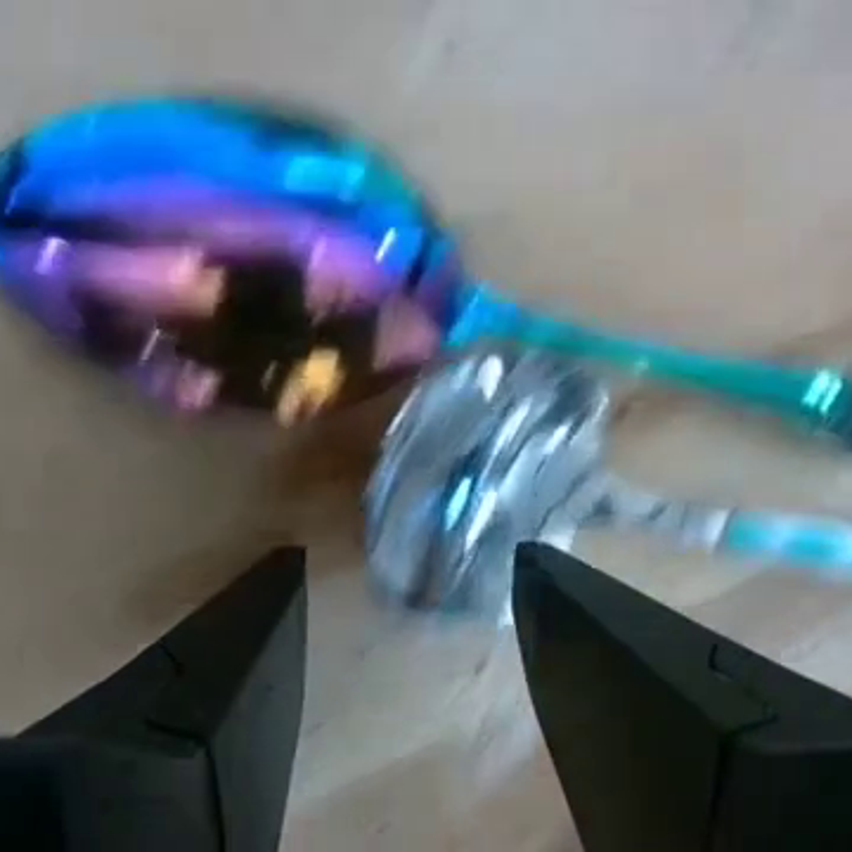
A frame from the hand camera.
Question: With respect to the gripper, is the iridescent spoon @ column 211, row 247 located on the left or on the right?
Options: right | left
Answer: left

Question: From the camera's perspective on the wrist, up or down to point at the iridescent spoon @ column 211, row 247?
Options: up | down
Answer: up

